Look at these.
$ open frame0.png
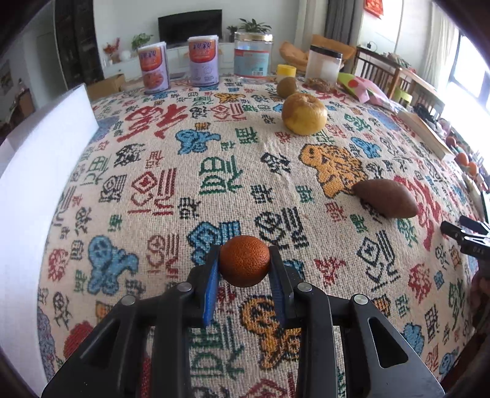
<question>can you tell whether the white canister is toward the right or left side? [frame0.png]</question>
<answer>right</answer>
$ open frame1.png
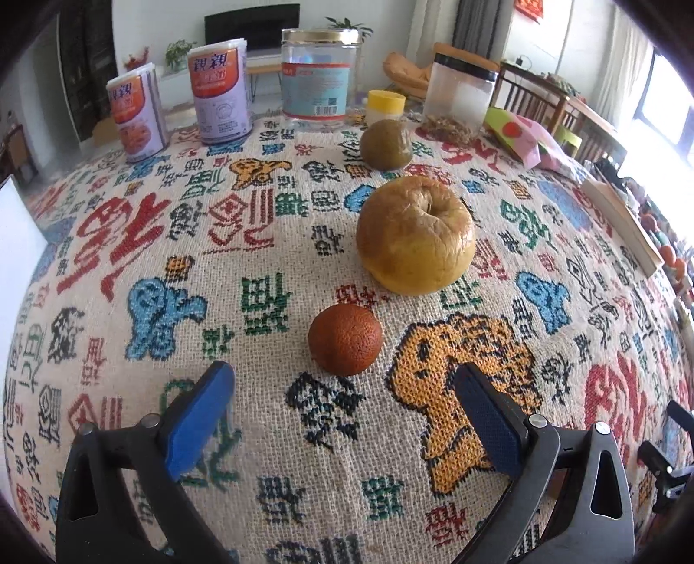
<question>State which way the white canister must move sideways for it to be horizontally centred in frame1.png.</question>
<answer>right</answer>
